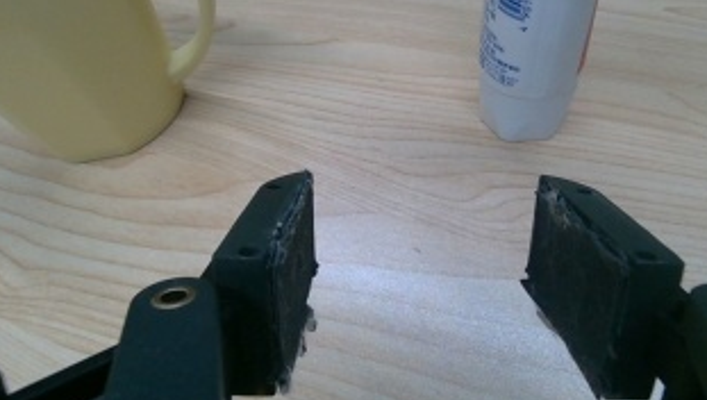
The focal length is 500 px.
how far is the mug at (48, 48) from point (460, 82) in real life
=> approx. 16.2 centimeters
Point (360, 182) is how far from the tube at (537, 26)?
=> approx. 8.7 centimeters
Depth check: which is nearer the camera, the mug at (48, 48) or the tube at (537, 26)?
=> the tube
how far away is point (360, 182) from the camera in this shot
=> approx. 19.9 centimeters
For this image, determine the depth of point (155, 114).
=> approx. 22.7 centimeters
Along the viewing direction, how far away is point (628, 3)?
=> approx. 23.9 centimeters
